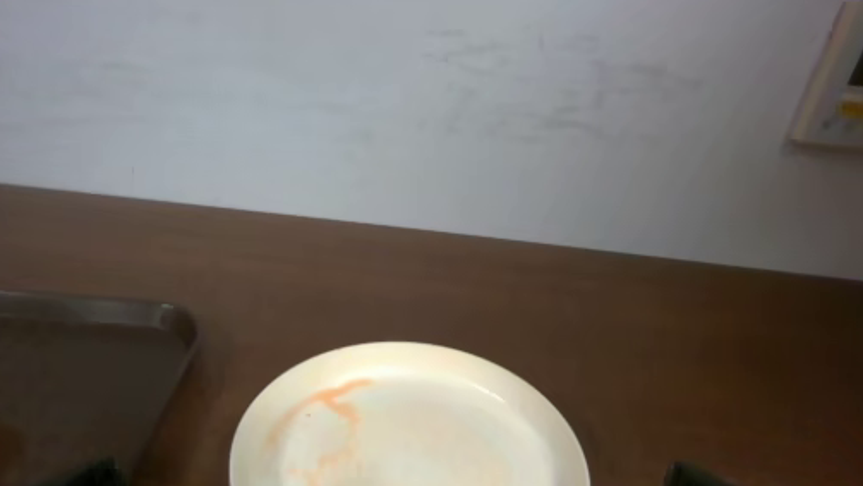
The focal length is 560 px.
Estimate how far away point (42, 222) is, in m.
0.570
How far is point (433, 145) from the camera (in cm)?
58.3
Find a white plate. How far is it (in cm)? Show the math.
Pixel: (410, 483)
Endpoints: (230, 467), (585, 467)
Size in pixels = 585 − 230 = 355 px
True size ≈ 18.8 cm
Distance = focal length × true size / size in pixels = 560 × 18.8 / 355 = 29.7 cm
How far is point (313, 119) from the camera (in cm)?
58.5
